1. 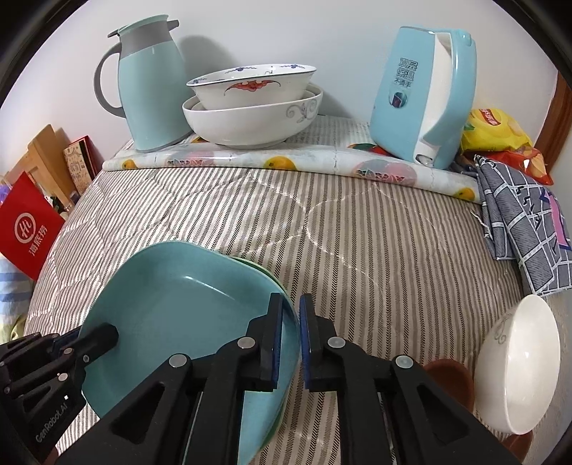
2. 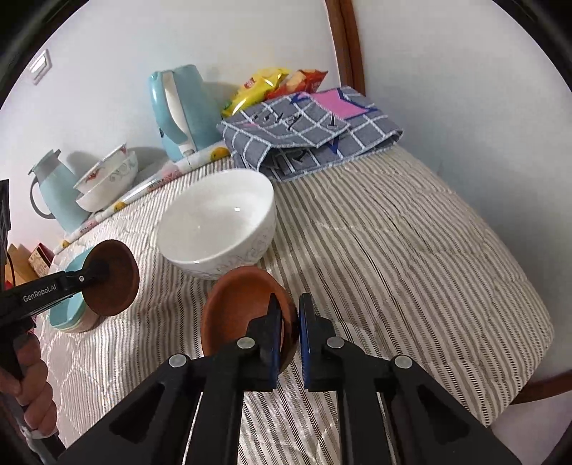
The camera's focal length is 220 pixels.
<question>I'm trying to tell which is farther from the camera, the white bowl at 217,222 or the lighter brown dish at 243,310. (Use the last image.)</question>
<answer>the white bowl</answer>
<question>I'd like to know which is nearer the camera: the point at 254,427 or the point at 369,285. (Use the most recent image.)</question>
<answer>the point at 254,427</answer>
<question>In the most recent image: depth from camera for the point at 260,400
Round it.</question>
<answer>0.14 metres</answer>
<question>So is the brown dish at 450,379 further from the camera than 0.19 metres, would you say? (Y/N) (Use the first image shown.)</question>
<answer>N</answer>
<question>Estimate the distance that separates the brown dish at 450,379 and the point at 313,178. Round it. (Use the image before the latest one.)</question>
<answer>0.24 metres</answer>
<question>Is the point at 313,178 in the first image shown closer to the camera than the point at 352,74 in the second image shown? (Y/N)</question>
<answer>Y</answer>
